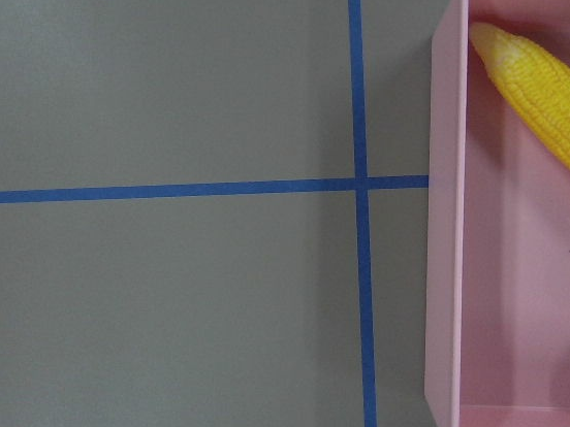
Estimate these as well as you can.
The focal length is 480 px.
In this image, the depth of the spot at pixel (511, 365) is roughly 381 millimetres.
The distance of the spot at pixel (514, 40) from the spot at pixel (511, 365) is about 247 millimetres.
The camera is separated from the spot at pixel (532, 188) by 380 millimetres.
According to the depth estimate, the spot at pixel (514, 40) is 341 millimetres from the camera.
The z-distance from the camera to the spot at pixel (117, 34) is 391 millimetres.
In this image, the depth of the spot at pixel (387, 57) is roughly 384 millimetres.
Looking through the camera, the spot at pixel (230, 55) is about 388 millimetres away.
